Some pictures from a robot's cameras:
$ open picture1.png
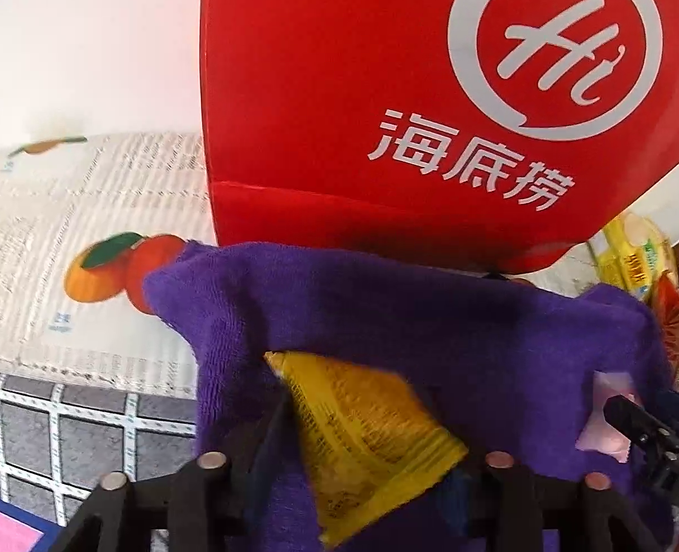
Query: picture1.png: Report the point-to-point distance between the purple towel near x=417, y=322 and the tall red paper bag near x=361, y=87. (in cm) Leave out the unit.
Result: 11.0
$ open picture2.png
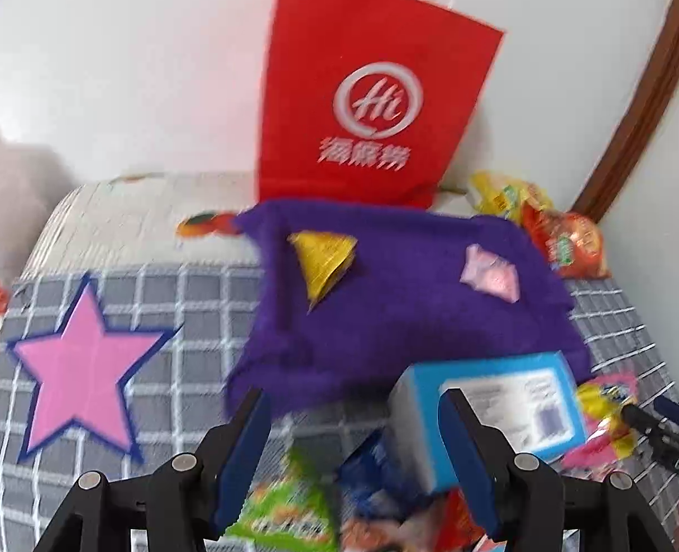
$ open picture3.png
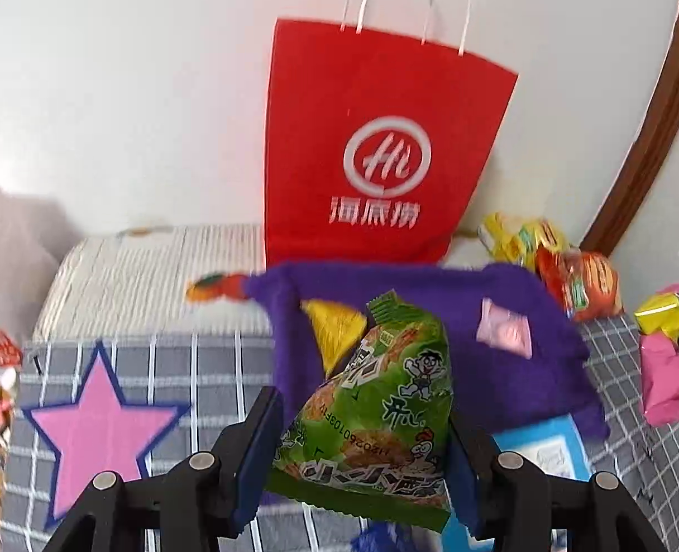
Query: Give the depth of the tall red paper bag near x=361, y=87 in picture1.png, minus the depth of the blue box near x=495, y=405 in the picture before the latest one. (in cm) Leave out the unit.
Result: -10.9
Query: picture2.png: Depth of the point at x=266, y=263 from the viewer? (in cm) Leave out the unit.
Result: 29.8
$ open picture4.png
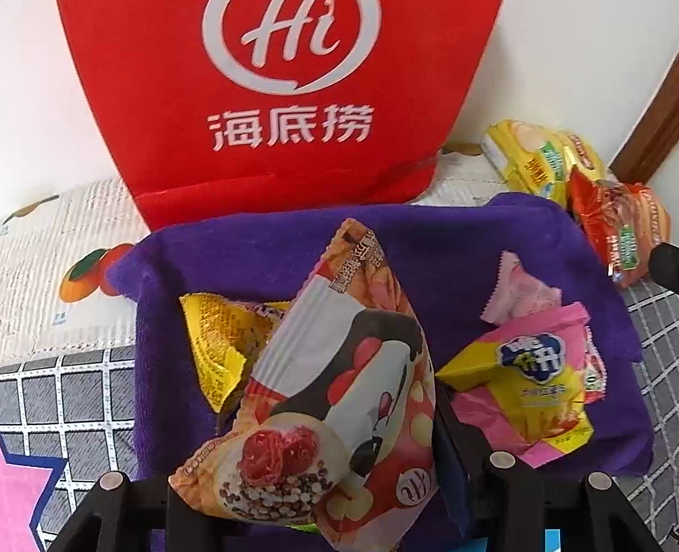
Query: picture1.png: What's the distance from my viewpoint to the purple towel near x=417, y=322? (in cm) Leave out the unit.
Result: 16.3
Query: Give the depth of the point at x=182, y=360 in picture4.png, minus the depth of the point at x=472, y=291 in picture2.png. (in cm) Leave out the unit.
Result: -19.1
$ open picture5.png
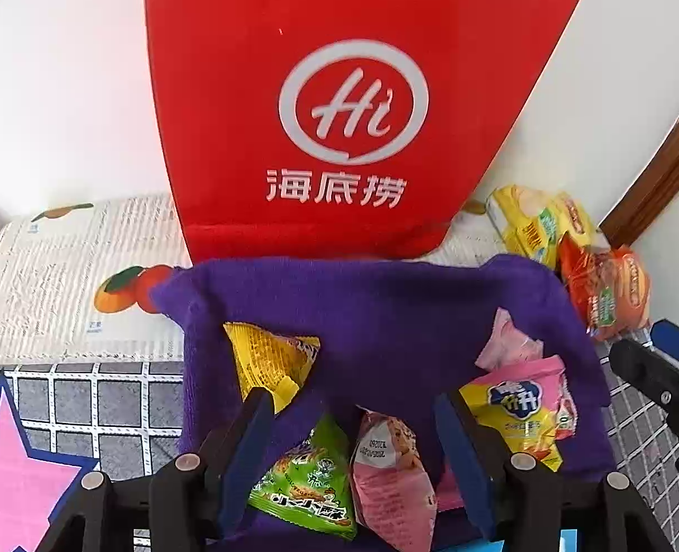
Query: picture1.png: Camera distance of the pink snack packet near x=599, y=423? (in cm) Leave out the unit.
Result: 16.2
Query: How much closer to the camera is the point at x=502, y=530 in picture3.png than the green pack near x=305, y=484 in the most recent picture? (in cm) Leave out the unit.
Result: 10.4
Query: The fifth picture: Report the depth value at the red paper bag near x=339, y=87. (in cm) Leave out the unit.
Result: 16.4
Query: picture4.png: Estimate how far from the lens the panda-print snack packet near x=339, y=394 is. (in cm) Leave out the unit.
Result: 6.8
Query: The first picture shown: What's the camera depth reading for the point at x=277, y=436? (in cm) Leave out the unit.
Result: 8.4
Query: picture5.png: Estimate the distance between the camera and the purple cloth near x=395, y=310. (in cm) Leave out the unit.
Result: 27.2
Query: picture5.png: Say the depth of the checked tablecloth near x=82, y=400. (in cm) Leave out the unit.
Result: 18.7
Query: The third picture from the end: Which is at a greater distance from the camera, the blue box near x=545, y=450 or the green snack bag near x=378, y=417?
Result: blue box
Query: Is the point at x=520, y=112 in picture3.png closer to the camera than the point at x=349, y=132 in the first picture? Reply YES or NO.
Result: NO
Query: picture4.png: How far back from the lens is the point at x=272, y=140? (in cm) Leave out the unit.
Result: 19.2
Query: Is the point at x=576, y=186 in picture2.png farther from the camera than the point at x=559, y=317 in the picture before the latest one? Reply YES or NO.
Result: YES
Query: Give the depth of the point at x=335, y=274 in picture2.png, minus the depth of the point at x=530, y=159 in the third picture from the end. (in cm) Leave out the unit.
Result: -17.1
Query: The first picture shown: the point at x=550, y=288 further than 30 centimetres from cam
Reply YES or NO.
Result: NO
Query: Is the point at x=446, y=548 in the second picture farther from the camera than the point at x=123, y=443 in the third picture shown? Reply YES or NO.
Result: NO
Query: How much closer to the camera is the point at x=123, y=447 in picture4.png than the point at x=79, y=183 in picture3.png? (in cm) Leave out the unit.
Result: 19.1
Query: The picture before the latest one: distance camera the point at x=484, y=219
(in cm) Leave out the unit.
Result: 24.2
